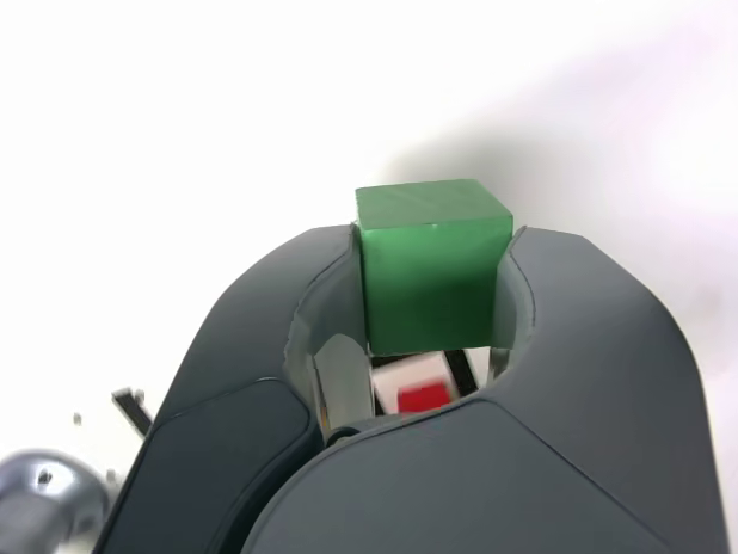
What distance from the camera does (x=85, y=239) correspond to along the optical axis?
32.9cm

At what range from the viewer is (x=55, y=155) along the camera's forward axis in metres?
0.305

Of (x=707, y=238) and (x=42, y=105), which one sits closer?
(x=42, y=105)

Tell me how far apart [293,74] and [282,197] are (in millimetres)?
79

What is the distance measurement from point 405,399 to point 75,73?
327mm

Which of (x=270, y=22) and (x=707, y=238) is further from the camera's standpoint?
(x=707, y=238)

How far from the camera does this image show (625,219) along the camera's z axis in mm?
326

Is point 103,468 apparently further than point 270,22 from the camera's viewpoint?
Yes

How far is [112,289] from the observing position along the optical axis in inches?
13.59

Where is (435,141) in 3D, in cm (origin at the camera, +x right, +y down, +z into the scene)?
(4.3, -8.8, 30.4)

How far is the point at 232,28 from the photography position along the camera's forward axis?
0.905 feet

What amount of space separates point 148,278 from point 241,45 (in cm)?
17.7

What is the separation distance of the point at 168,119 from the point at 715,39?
34.1 cm

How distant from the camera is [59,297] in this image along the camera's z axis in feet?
1.140

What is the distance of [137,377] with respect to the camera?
0.377 m

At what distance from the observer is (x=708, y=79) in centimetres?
29.0

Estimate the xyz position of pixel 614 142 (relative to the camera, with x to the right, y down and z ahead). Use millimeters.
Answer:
(161, -88, 305)
